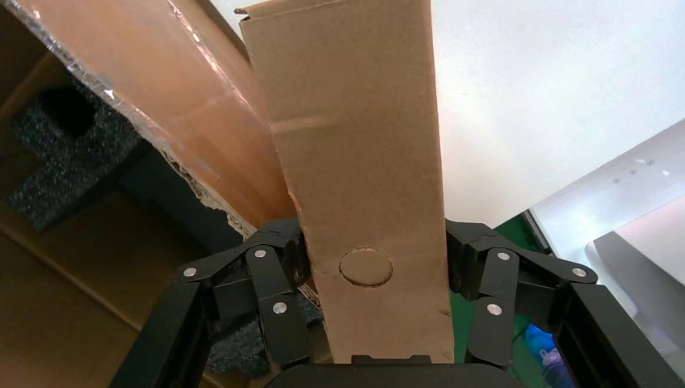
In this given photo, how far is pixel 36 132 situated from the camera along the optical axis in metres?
0.32

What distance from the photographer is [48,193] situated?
1.132 feet

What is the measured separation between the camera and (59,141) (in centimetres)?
32.4

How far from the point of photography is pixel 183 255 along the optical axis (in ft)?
1.65

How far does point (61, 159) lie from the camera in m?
0.33

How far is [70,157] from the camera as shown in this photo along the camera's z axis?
1.084 ft

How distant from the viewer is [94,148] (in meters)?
0.33

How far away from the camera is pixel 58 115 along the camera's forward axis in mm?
325
